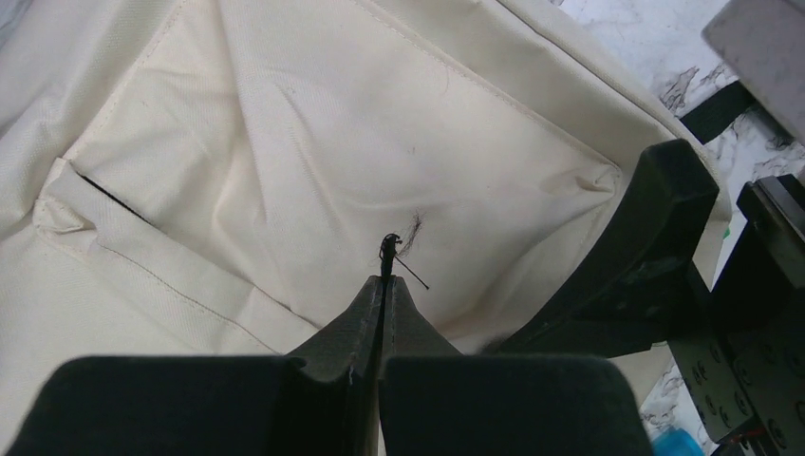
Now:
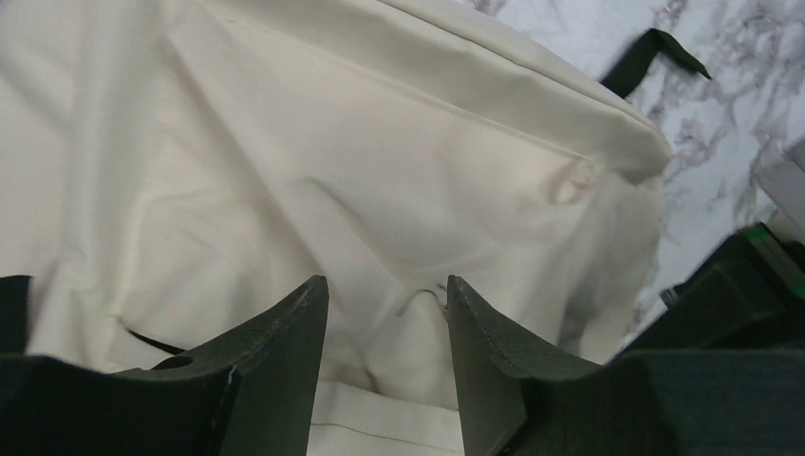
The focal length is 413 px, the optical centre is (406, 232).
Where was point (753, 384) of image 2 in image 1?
on the gripper
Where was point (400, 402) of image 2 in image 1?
hidden
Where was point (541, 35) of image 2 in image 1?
[612, 27]
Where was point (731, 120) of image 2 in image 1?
out of view
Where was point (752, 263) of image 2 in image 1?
moved
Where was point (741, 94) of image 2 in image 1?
out of view
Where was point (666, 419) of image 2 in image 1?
on the gripper
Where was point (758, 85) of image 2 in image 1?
out of view
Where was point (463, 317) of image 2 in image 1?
on the gripper
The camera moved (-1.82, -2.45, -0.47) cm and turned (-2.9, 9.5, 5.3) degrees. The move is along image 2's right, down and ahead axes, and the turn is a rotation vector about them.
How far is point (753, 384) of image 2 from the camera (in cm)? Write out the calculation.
Same point in image 1: it moves with the camera, so can't triangulate
Estimated depth ≈ 3.3 cm
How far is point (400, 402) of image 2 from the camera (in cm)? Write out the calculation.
Same point in image 1: hidden, so can't triangulate
Estimated depth ≈ 18.9 cm
